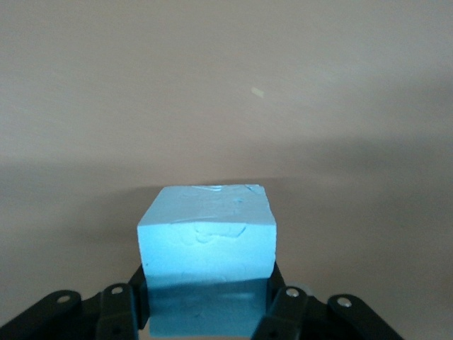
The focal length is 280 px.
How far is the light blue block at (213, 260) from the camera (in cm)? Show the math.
True size ≈ 6.1 cm
Edge pixels: (141, 260), (274, 260)
Size in the image = 274 - 141 = 133 px
Depth = focal length · true size / size in the image = 280 · 6.1 / 133 = 12.8 cm
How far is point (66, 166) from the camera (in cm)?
20.3
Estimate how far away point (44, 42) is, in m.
0.192
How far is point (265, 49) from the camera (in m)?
0.214
